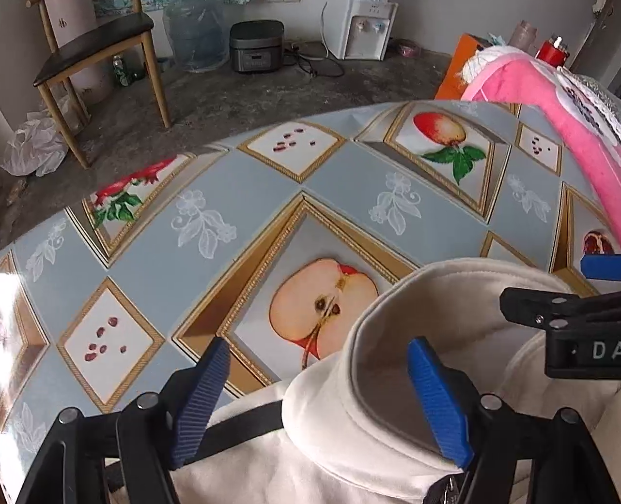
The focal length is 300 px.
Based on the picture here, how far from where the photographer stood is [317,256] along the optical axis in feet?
0.624

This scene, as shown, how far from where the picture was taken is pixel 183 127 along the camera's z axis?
91.1cm

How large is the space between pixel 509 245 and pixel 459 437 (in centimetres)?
19.8

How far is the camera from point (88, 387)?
0.136 m

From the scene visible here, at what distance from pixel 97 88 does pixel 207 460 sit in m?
1.512

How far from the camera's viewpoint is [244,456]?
124 mm

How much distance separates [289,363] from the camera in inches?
6.24

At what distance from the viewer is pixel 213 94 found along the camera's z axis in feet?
3.353

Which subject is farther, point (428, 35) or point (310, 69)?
point (428, 35)

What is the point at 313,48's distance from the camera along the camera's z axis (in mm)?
1282

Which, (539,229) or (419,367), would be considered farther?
(539,229)

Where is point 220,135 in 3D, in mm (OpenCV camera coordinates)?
(-296, -386, 899)

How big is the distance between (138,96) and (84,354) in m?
1.302

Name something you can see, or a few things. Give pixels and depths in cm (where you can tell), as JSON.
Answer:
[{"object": "wooden chair", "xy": [92, 49]}, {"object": "pink garment", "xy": [572, 126]}, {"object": "stand-up collar", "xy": [378, 378]}, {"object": "rice cooker", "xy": [257, 47], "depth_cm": 98.4}, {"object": "water dispenser", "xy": [364, 25]}, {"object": "fruit-patterned table", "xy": [267, 194], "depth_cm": 20.9}]

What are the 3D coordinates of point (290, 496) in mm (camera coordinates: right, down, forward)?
(-11, 124, 113)

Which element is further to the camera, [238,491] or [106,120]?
[106,120]

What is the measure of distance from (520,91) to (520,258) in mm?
340

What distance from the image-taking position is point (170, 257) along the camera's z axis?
182 mm
